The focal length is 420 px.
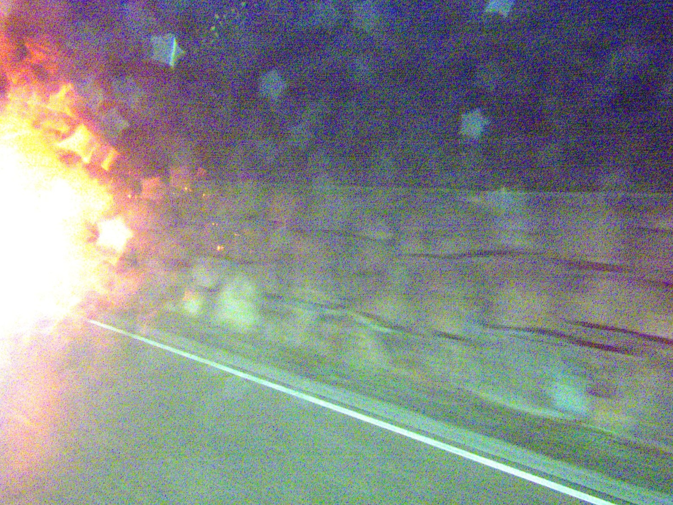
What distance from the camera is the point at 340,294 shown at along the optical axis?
6.09 m

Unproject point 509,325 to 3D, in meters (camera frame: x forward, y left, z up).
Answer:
(4.87, -2.04, -0.83)

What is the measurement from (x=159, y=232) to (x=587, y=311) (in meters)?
7.56

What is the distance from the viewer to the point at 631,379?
418 cm

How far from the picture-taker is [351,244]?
6178 mm

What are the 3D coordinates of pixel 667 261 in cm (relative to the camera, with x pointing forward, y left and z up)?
(426, -341, -10)

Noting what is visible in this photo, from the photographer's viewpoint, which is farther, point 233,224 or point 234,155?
point 234,155

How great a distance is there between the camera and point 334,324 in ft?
19.9

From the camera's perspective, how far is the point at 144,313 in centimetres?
758

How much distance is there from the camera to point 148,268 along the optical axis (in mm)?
8400

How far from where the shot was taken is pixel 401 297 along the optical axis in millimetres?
5594

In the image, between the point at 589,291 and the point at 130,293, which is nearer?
the point at 589,291

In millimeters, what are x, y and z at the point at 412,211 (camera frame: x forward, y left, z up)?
(5834, -1073, 558)

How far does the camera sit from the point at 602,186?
796 cm

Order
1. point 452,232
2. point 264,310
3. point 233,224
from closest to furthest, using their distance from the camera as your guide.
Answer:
point 452,232 < point 264,310 < point 233,224

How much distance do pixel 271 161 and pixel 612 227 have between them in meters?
9.67

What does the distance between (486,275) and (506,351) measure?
91 cm

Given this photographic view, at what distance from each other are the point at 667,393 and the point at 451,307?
2246 millimetres

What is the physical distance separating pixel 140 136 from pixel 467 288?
13.4 metres

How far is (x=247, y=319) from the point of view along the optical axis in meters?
6.80

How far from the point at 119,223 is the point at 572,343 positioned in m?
8.82

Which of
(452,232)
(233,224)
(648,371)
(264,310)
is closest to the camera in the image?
(648,371)

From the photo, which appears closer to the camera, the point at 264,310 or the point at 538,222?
the point at 538,222
